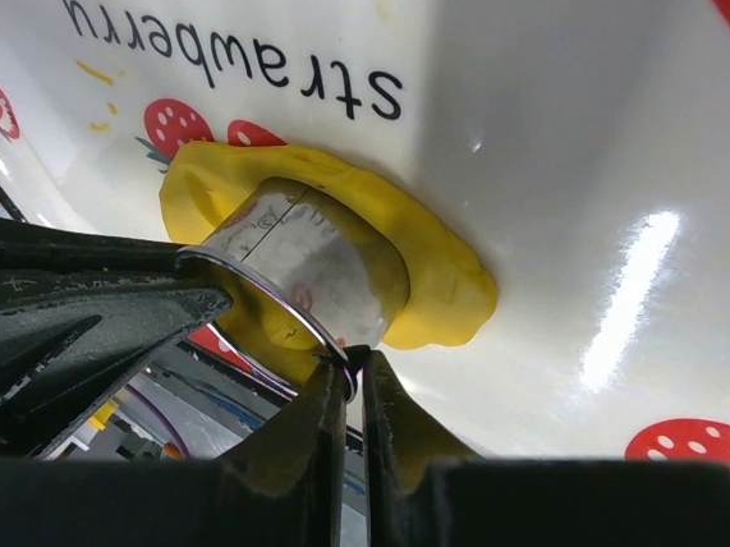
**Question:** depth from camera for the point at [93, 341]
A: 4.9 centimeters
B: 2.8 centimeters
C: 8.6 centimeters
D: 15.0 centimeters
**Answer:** D

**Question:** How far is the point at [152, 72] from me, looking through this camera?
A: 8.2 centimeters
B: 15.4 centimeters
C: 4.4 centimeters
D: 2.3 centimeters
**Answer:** B

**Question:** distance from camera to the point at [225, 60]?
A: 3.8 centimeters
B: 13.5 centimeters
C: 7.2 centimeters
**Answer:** B

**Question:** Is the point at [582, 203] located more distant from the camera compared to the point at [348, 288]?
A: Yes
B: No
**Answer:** B

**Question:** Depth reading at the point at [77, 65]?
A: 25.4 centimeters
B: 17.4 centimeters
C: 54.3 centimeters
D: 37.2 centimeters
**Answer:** B

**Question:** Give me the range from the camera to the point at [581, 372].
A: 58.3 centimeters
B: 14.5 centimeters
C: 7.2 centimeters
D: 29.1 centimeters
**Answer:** B

